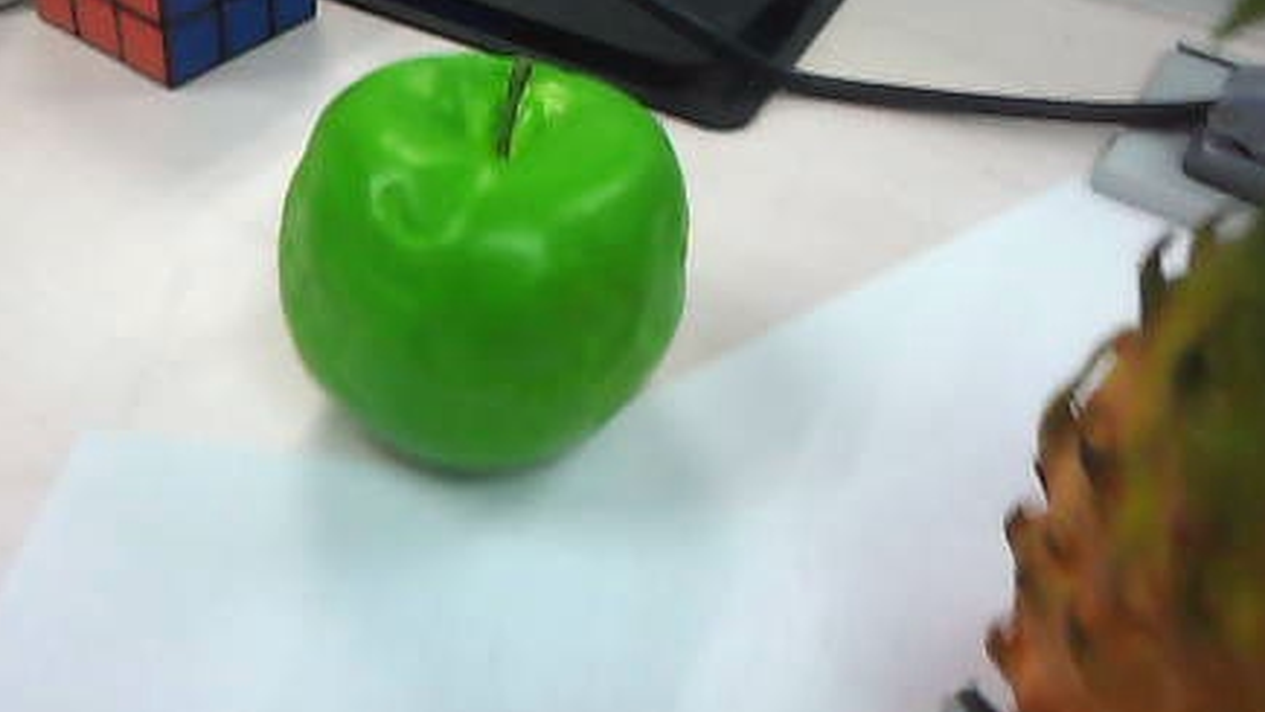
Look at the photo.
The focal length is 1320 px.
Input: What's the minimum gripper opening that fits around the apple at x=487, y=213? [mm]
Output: 74 millimeters
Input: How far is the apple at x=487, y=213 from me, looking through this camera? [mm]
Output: 221 millimeters
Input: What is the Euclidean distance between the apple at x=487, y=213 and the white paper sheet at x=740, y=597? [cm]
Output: 8.6 centimeters
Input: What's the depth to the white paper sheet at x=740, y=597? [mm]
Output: 242 millimeters
